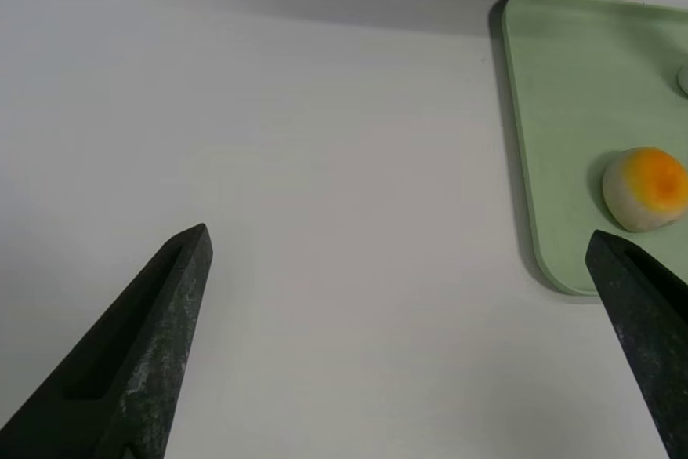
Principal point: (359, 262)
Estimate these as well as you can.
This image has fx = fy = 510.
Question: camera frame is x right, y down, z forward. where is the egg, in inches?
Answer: (8.0, -2.0, 14.0)

